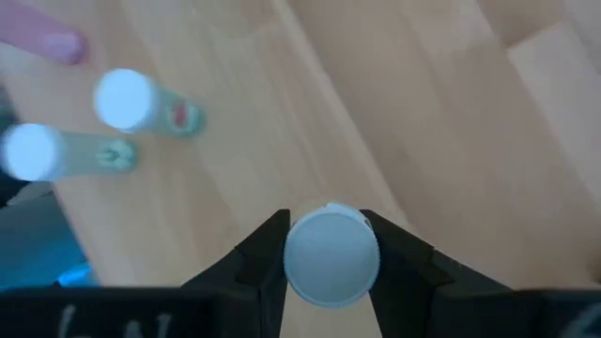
Is the white cap at column 331, row 249 too wide for gripper fingers that max out at 1 cm?
Answer: yes
Thinking about the small bottle at column 138, row 107, would the white cap at column 331, row 249 need to go farther away from the camera or closer to the camera to end up in the same spot?
Answer: farther
In this wrist-camera image, is the pink bottle at column 32, row 31 farther from the camera than the white cap at column 331, row 249 or closer to it?
Answer: farther
Left or right: which way does the pink bottle at column 32, row 31 travel to reach the white cap at column 331, row 249 in this shot?
Answer: right
